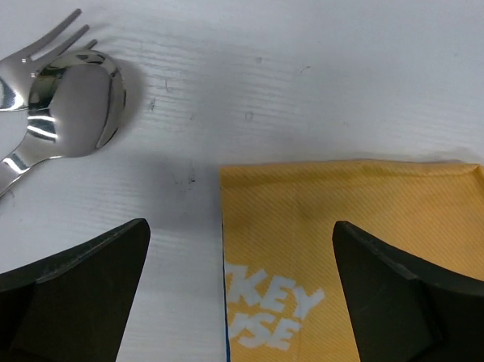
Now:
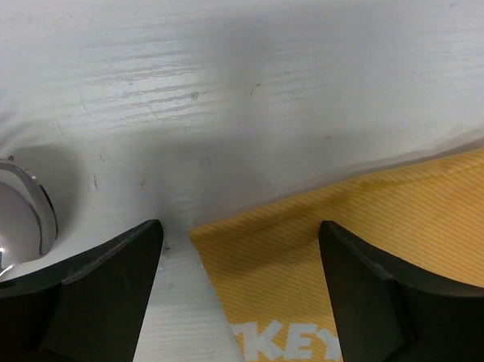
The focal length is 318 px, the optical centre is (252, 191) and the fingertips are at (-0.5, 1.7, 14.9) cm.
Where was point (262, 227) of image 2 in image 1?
[279, 181]
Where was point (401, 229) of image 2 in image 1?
[381, 214]
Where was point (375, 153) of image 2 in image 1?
[378, 147]
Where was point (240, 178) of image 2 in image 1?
[273, 136]
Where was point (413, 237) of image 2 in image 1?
[387, 224]
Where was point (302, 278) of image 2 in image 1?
[296, 236]
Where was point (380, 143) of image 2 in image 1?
[383, 140]
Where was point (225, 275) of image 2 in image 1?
[235, 216]
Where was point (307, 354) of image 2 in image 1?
[280, 307]
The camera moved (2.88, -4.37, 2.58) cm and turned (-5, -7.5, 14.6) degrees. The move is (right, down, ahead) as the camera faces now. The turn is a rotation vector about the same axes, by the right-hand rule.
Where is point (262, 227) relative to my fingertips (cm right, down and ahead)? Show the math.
Match in image 1: (279, 181)
Lens distortion: small
With the camera's turn undone = (279, 181) rotated by (5, 7.5, -14.6) degrees = (314, 141)
Parallax in y = 141 - 227 = -86 px
Pixels from centre = 141 - 191 = -50 px
Depth = (focal length * move down - pixels from centre * move ahead) / parallax = (318 * (-4.37) - (-50) * 2.58) / (-86) = (-1389.66 - (-129)) / (-86) = -1260.66 / (-86) = 14.7 cm
Right of the camera = (x - centre x) * depth / focal length = (262 - 252) * 14.7 / 318 = 0.5 cm
Down from the camera = (y - centre y) * depth / focal length = (227 - 191) * 14.7 / 318 = 1.7 cm
From the fingertips = (right, down, depth) - fingertips = (0.5, 1.7, 14.7) - (-0.5, 1.7, 14.9) = (1.0, 0.0, -0.2) cm
Between the fingers? yes
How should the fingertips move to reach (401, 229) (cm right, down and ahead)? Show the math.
Match in image 1: (381, 214)
Lens distortion: small
With the camera's turn undone = (381, 214) rotated by (5, 7.5, -14.6) degrees = (431, 146)
Parallax in y = 146 - 229 = -83 px
Pixels from centre = 146 - 191 = -45 px
Depth = (focal length * move down - pixels from centre * move ahead) / parallax = (318 * (-4.37) - (-45) * 2.58) / (-83) = (-1389.66 - (-116.1)) / (-83) = -1273.56 / (-83) = 15.3 cm
Right of the camera = (x - centre x) * depth / focal length = (401 - 252) * 15.3 / 318 = 7.2 cm
Down from the camera = (y - centre y) * depth / focal length = (229 - 191) * 15.3 / 318 = 1.8 cm
From the fingertips = (right, down, depth) - fingertips = (7.2, 1.8, 15.3) - (-0.5, 1.7, 14.9) = (7.7, 0.1, 0.4) cm
Between the fingers? no
